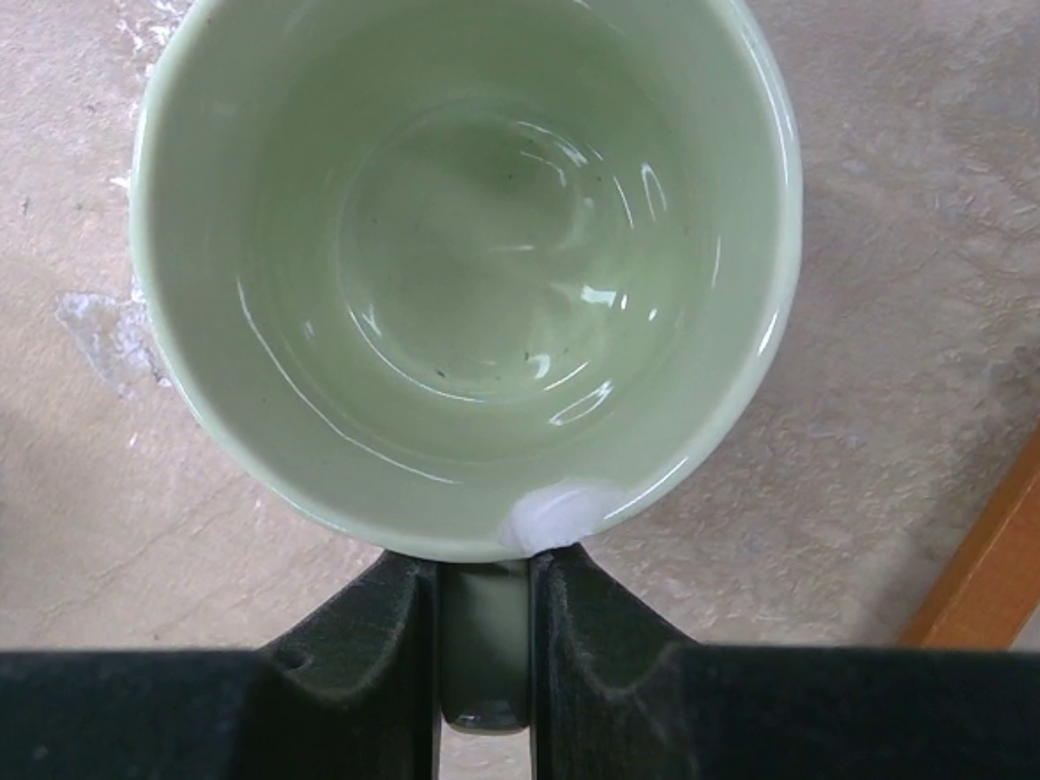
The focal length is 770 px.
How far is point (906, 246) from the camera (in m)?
0.19
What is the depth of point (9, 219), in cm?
20.3
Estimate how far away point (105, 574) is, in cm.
21.9
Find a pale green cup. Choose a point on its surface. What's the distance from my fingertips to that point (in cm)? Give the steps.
Where the fingertips would meet: pixel (486, 514), depth ≈ 15.0 cm
Pale green cup: pixel (467, 189), depth ≈ 17.5 cm
Forward = object depth - fingertip depth = 17.5 - 15.0 = 2.5 cm
Right of the fingertips ≈ -0.5 cm
Down from the fingertips ≈ -7.1 cm
Straight-line distance = sqrt(forward^2 + right^2 + down^2) = sqrt(2.5^2 + (-0.5)^2 + (-7.1)^2) = 7.5 cm
